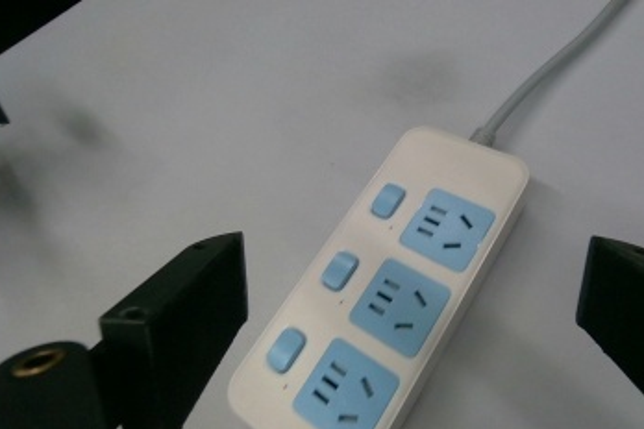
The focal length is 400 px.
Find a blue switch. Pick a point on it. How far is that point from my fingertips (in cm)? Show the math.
Where the fingertips would meet: pixel (403, 245), depth ≈ 11.2 cm
Blue switch: pixel (285, 348), depth ≈ 17.6 cm
Forward = object depth - fingertip depth = 17.6 - 11.2 = 6.4 cm
Right of the fingertips ≈ -4.6 cm
Down from the fingertips ≈ 4.9 cm
Distance = √(forward² + right² + down²) = √(6.4² + (-4.6)² + 4.9²) = 9.3 cm
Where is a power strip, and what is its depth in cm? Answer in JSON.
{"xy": [332, 374], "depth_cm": 16.6}
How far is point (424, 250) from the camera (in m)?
0.183
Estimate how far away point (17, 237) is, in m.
0.294
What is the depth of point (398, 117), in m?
0.263
